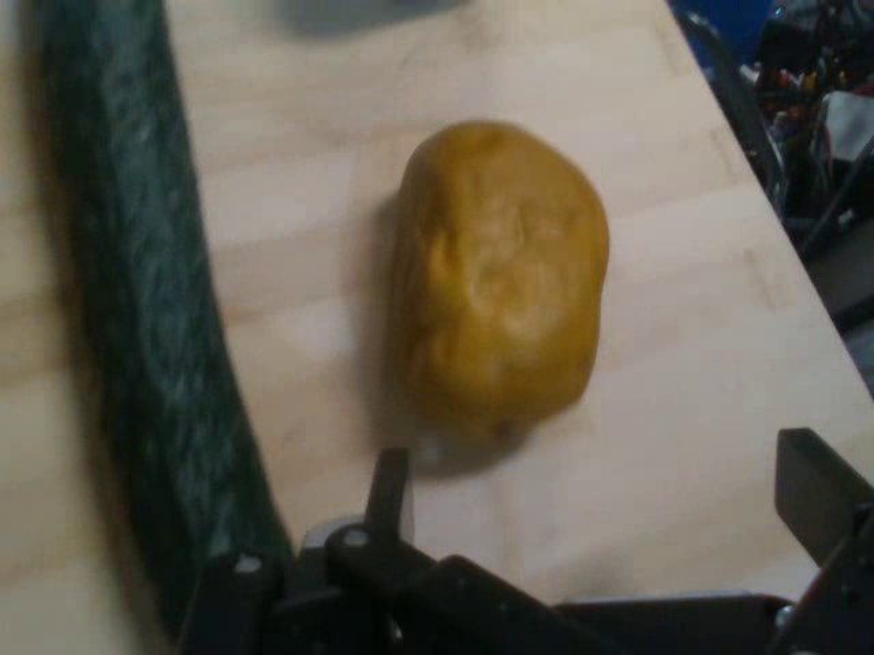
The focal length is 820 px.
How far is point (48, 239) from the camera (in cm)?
23.9
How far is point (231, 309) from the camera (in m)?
0.241
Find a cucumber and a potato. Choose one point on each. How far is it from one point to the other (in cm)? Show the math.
Cucumber: at (152, 343), depth ~ 20.7 cm
Potato: at (499, 280), depth ~ 21.4 cm
Gap across the image ~ 8.9 cm
Depth gap = 21.4 - 20.7 = 0.7 cm
Distance = sqrt(gap across the image**2 + depth gap**2) = sqrt(8.9**2 + 0.7**2) = 8.9 cm
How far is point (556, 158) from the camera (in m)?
0.237
